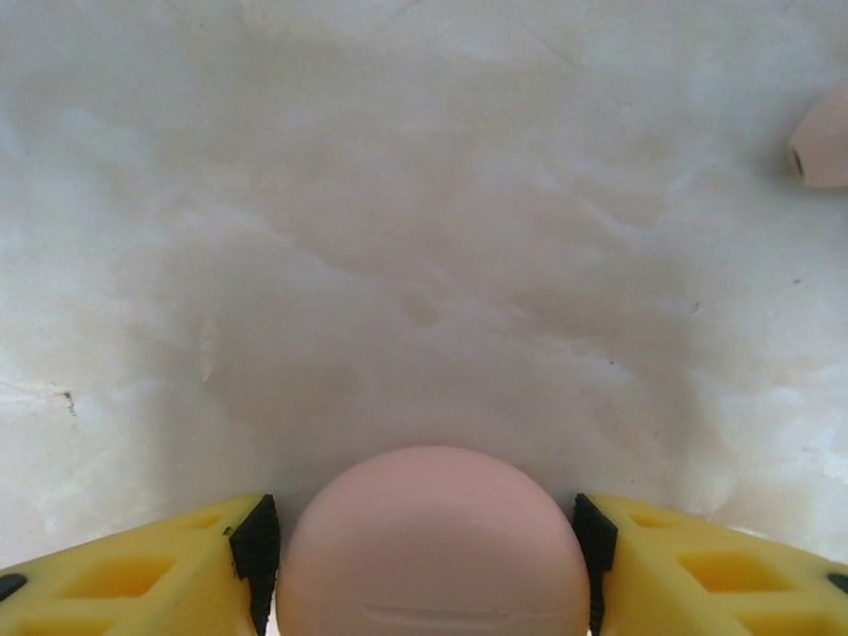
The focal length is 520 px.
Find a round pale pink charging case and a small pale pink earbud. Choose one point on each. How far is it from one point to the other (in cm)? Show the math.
Round pale pink charging case: at (433, 539), depth ~ 7.4 cm
Small pale pink earbud: at (819, 138), depth ~ 7.3 cm
Offset across the image ~ 7.9 cm
Depth offset = 7.4 - 7.3 = 0.1 cm
Straight-line distance = sqrt(offset across the image**2 + depth offset**2) = sqrt(7.9**2 + 0.1**2) = 7.9 cm
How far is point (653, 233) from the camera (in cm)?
8.1
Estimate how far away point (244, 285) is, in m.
0.083
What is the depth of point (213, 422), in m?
0.089
